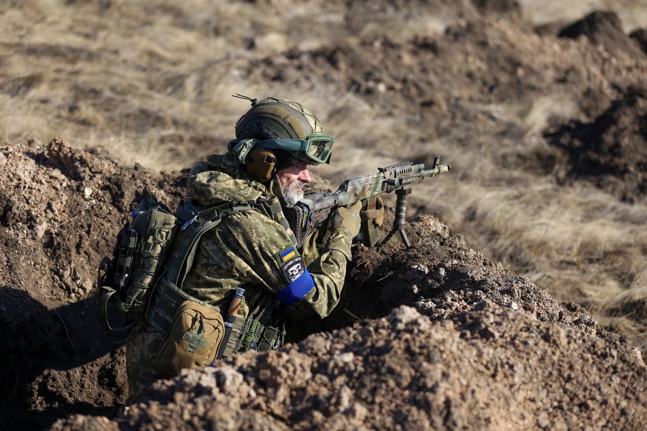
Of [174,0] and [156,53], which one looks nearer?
[156,53]

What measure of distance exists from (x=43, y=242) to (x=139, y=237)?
3008 millimetres

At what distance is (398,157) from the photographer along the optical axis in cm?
1758

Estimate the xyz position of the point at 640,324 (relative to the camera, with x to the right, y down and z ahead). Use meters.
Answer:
(2.63, 0.90, 9.97)

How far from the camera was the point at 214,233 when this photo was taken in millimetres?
6371

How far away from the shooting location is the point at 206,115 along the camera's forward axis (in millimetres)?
17937

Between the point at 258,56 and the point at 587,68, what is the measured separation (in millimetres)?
7376

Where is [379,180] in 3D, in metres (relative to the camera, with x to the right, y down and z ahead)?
(0.41, -0.26, 8.73)

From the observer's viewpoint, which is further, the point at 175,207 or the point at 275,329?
the point at 175,207

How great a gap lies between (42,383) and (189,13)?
19260mm

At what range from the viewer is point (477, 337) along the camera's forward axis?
5430 millimetres

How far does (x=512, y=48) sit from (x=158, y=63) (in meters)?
8.35

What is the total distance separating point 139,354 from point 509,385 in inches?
94.1

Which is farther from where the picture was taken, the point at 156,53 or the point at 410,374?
the point at 156,53

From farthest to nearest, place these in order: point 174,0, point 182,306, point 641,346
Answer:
point 174,0, point 641,346, point 182,306

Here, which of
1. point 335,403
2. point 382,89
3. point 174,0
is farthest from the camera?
point 174,0

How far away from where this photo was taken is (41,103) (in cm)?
1584

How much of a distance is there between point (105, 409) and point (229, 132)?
350 inches

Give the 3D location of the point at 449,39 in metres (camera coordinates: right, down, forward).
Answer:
(2.65, -3.70, 25.27)

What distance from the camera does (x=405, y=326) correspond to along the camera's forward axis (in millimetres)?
5141

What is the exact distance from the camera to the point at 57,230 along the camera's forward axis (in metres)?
9.34

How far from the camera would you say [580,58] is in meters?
26.5

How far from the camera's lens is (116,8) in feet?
82.0
